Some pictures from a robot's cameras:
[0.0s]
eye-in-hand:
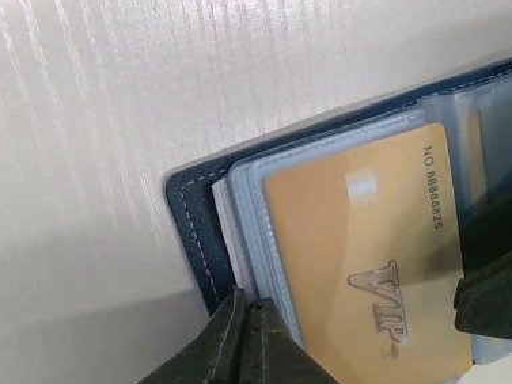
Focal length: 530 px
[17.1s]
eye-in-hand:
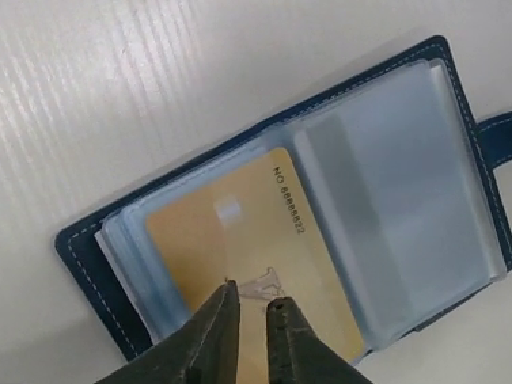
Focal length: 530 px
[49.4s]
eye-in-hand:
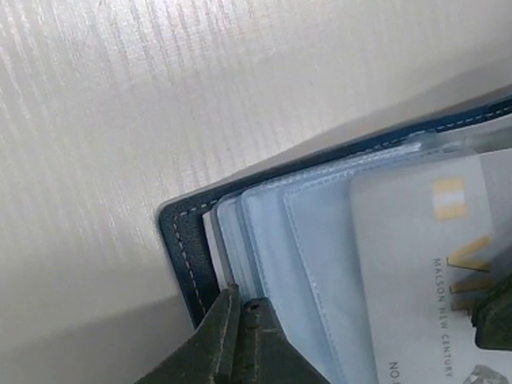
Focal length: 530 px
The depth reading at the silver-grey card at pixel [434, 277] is 14.6 cm.
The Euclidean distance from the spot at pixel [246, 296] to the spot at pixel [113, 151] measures 5.2 cm.
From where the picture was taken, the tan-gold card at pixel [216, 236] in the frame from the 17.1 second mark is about 17.0 cm away.
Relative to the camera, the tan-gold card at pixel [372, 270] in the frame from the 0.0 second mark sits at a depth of 15.1 cm.
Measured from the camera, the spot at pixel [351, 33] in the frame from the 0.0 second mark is 14.7 cm away.
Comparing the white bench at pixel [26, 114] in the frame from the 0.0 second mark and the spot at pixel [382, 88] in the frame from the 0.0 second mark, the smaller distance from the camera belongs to the white bench at pixel [26, 114] in the frame from the 0.0 second mark.
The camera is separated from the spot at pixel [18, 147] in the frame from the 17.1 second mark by 15.8 cm.
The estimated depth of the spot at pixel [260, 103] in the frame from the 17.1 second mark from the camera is 18.9 cm.
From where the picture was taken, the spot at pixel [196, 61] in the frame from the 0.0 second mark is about 13.4 cm away.
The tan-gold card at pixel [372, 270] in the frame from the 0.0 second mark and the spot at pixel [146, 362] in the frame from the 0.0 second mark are 7.0 cm apart.
